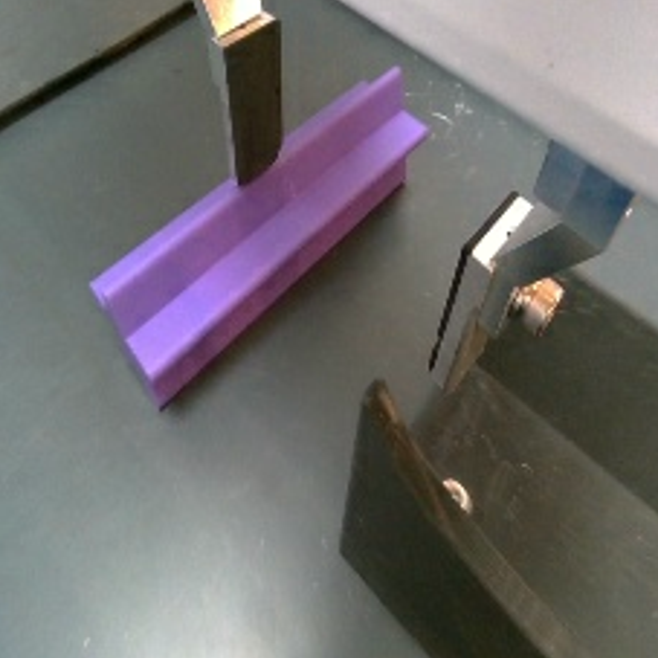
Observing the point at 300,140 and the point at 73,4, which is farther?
the point at 73,4

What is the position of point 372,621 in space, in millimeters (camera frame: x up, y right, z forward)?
(-69, 14, 142)

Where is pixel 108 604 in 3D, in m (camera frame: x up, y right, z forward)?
(-0.066, -0.070, 0.140)

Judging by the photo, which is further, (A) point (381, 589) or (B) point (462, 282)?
(A) point (381, 589)

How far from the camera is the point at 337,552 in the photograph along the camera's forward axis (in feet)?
0.496

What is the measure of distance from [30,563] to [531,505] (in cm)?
16.8

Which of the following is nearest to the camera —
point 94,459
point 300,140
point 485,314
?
point 485,314

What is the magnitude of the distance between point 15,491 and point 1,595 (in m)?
0.027

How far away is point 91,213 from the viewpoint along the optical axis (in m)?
0.219

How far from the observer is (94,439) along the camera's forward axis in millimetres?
165

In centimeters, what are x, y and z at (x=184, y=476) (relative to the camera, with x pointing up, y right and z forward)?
(-4.0, -5.2, 16.0)

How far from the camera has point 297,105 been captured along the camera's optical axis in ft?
0.870

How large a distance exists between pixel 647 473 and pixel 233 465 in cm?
14.3

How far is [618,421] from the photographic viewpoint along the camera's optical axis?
159 mm

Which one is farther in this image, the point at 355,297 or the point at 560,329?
the point at 355,297

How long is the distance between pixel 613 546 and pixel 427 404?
0.069 metres

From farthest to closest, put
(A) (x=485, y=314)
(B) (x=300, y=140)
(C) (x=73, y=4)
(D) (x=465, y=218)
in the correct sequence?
(C) (x=73, y=4)
(D) (x=465, y=218)
(B) (x=300, y=140)
(A) (x=485, y=314)

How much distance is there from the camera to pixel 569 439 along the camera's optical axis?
166 millimetres

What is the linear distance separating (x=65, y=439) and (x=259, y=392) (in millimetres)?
73

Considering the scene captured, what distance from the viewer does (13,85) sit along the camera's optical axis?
9.56 inches

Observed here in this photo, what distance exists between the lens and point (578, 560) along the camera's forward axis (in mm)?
147

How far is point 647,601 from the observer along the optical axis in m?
0.142

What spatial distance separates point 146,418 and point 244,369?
1.57 inches
